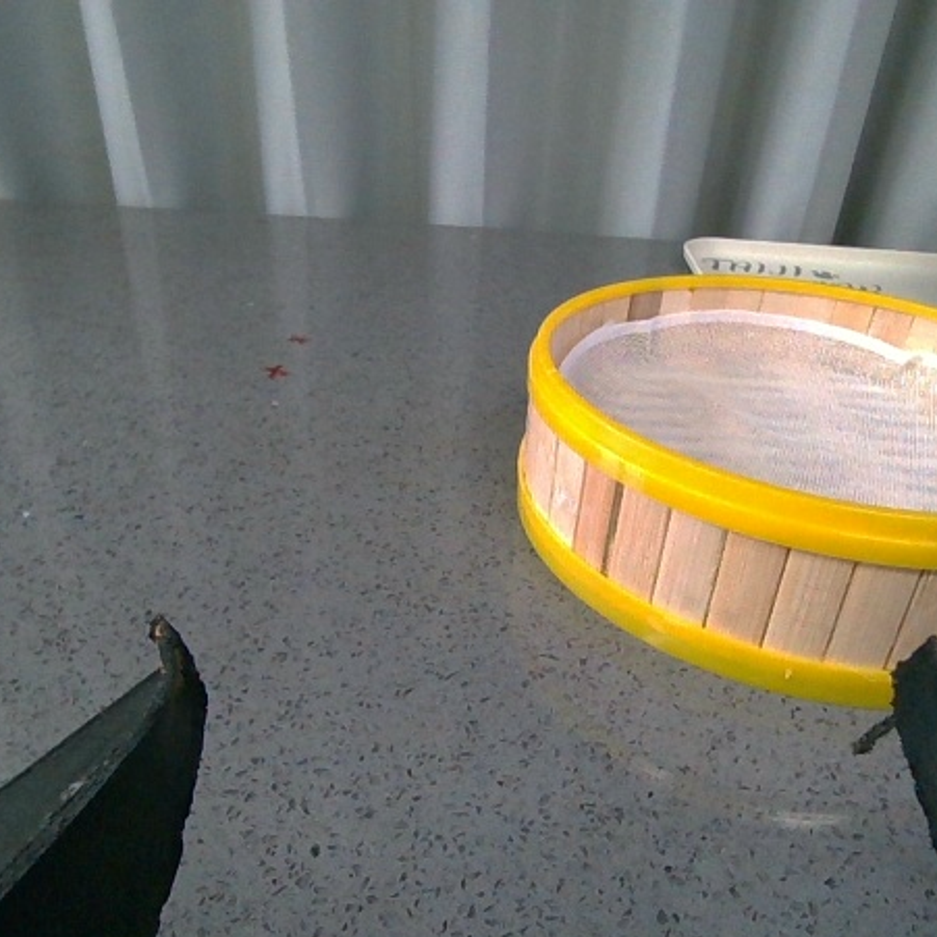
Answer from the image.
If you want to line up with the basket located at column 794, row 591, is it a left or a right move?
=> right
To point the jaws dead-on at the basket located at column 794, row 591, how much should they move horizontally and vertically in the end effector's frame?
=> right: 83 mm, down: 66 mm
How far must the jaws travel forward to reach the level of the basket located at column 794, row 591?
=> about 112 mm
